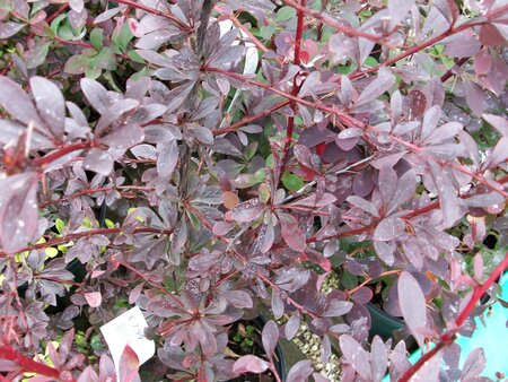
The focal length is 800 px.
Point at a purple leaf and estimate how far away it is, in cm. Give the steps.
Pixel: (412, 305)
Endpoints: (404, 271), (421, 347)
Size in the image = √((421 - 404)² + (347 - 271)²) = 78 px
True size ≈ 2.8 cm
Distance from the camera = focal length × true size / size in the image = 800 × 2.8 / 78 = 28.7 cm
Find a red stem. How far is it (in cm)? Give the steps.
Pixel: (94, 191)
Endpoints: (38, 205), (152, 188)
Size in the image = √((152 - 38)² + (205 - 188)²) = 115 px
True size ≈ 5.8 cm
Distance from the camera = focal length × true size / size in the image = 800 × 5.8 / 115 = 40.3 cm
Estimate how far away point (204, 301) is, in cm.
39.9
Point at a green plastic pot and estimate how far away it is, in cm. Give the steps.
Pixel: (383, 322)
Endpoints: (365, 306), (393, 331)
Size in the image = √((393 - 365)² + (331 - 306)²) = 38 px
True size ≈ 2.4 cm
Distance from the camera = focal length × true size / size in the image = 800 × 2.4 / 38 = 50.5 cm
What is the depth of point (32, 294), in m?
0.438
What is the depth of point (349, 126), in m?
0.351
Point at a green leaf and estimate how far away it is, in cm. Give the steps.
Pixel: (121, 40)
Endpoints: (115, 53), (128, 25)
Size in the image = √((128 - 115)² + (53 - 25)²) = 31 px
True size ≈ 1.9 cm
Distance from the camera = focal length × true size / size in the image = 800 × 1.9 / 31 = 49.0 cm
